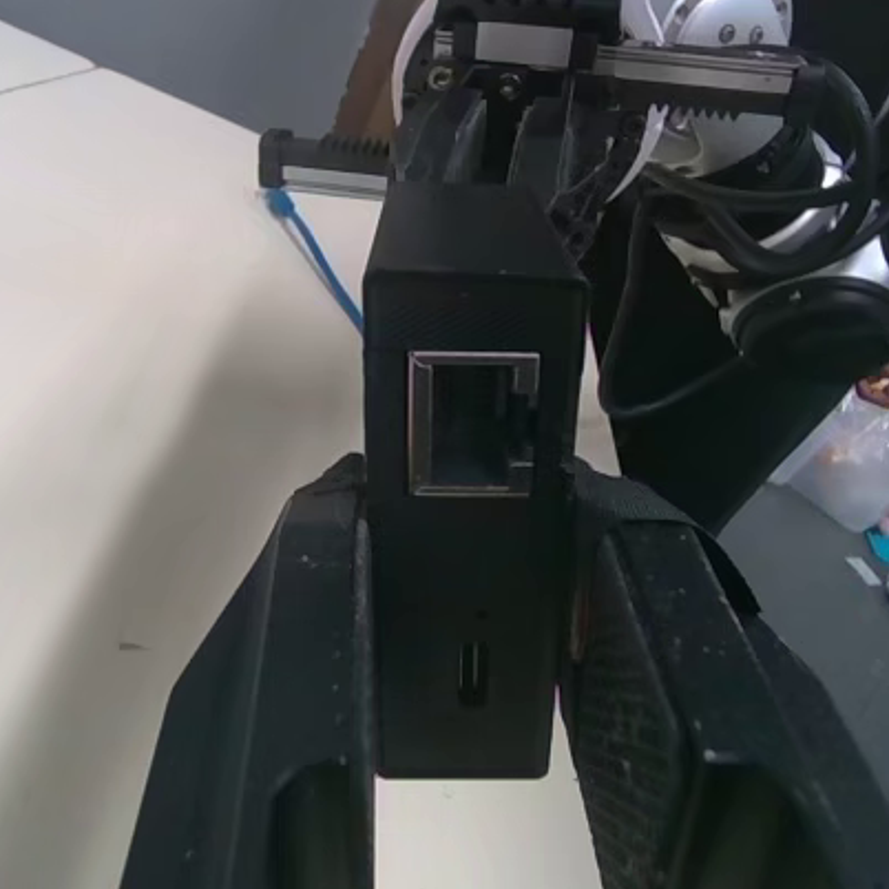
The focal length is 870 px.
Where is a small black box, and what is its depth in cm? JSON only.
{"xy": [476, 290], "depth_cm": 7.9}
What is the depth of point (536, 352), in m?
0.080
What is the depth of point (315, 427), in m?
0.338
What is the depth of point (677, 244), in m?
0.356
